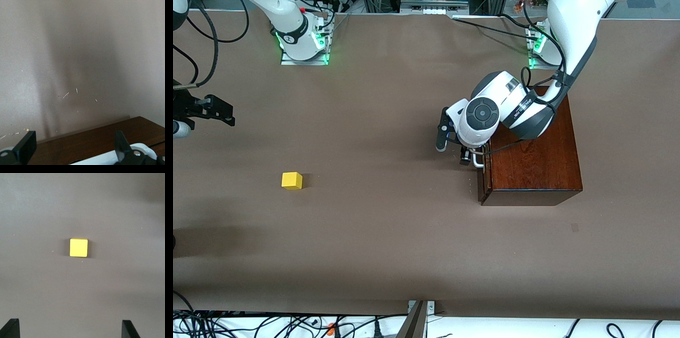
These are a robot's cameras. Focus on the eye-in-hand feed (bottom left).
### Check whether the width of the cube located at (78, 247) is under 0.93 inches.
no

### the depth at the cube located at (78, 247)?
19.8 inches

